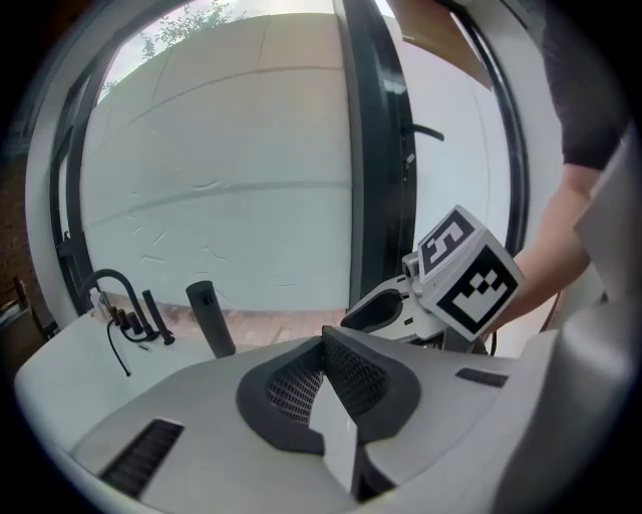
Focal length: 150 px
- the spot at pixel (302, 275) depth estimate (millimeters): 464
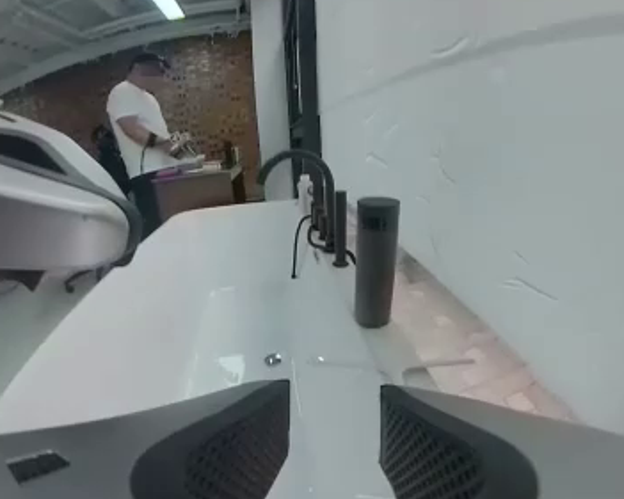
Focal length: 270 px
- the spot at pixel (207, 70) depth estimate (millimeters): 2854
